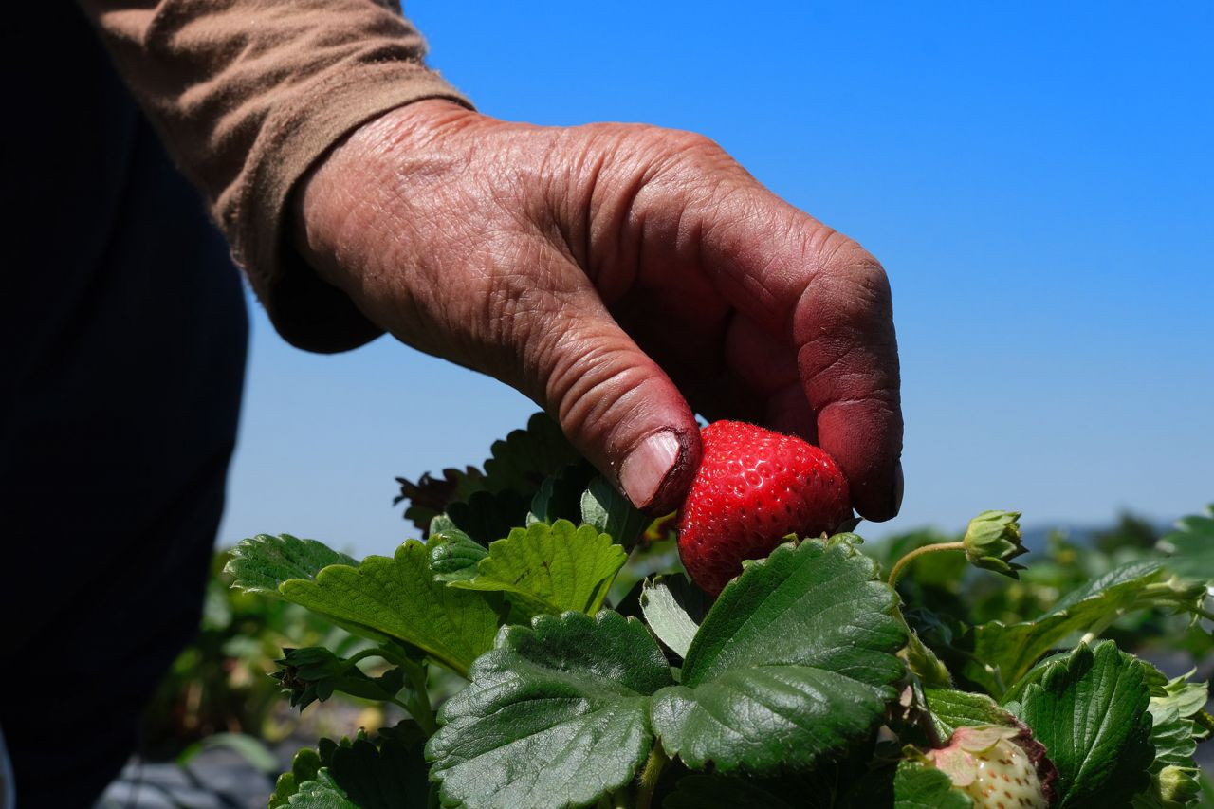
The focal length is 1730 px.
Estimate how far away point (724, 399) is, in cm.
54.9
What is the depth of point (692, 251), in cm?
49.9
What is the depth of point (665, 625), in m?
0.38
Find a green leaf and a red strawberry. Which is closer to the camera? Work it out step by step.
Green leaf: pixel (784, 665), depth: about 33.4 cm
Red strawberry: pixel (754, 500), depth: about 40.1 cm
Compare the depths: 33.4 < 40.1
Answer: green leaf
